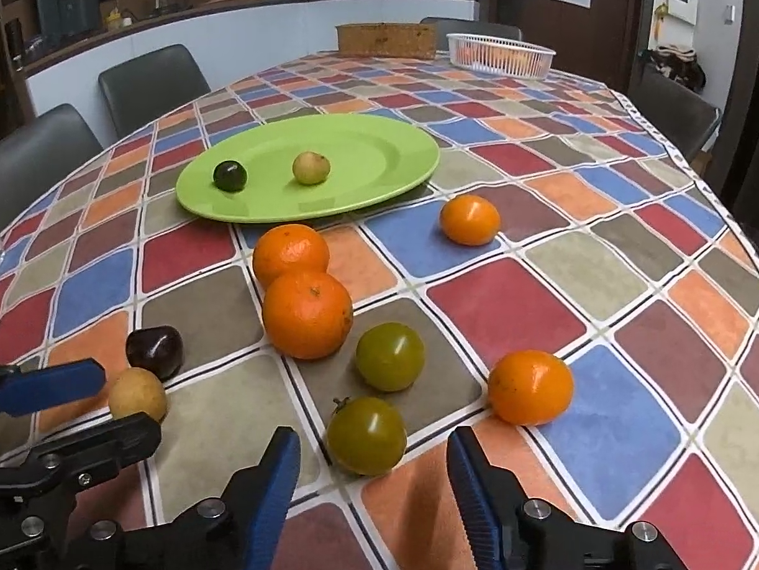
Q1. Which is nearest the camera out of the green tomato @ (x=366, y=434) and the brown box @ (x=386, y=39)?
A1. The green tomato

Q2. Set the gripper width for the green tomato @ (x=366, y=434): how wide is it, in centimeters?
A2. 2.9 centimeters

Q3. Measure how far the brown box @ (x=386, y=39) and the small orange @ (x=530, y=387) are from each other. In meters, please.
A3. 0.993 meters

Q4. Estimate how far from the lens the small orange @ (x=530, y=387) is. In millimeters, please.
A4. 132 millimeters

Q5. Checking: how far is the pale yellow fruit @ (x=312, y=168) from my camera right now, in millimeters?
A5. 263 millimeters

